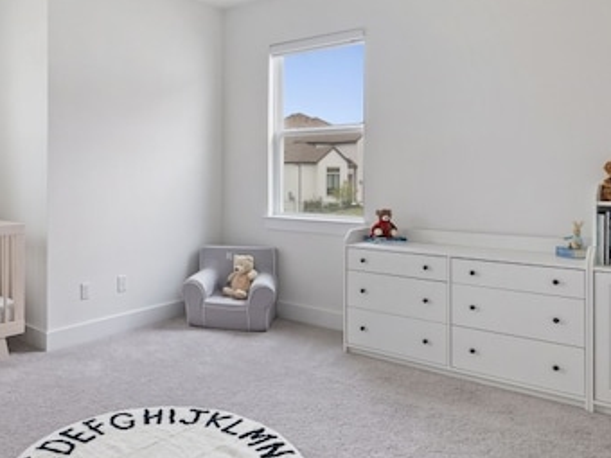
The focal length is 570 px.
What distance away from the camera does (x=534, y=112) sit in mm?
3440

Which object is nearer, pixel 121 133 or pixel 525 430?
pixel 525 430

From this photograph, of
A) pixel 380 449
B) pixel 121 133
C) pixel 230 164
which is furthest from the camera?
pixel 230 164

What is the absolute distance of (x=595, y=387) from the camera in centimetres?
299

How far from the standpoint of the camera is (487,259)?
10.6ft

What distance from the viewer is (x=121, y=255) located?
3894mm

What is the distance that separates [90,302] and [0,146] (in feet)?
4.14

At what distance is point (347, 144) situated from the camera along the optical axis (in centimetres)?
425

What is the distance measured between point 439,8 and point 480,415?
240 centimetres

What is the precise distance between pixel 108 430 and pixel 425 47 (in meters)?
2.93

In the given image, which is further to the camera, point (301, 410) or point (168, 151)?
point (168, 151)

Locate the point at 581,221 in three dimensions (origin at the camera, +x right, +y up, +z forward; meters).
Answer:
(1.44, 0.06, 3.34)

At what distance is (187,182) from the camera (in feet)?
14.5

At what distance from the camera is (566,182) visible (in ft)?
11.1

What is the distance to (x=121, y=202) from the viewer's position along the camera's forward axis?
3.86 m

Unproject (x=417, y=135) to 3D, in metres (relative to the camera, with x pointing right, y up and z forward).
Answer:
(0.71, 0.62, 3.84)

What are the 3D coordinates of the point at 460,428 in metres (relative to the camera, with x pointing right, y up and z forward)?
(0.66, -0.87, 2.72)

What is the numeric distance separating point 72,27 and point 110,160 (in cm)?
92

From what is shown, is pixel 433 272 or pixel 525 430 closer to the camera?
pixel 525 430

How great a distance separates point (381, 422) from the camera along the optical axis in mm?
2715

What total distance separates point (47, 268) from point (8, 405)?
1.02 m

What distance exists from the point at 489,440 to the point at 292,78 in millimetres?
2905

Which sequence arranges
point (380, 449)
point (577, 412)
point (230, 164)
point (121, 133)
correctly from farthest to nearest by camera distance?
point (230, 164), point (121, 133), point (577, 412), point (380, 449)
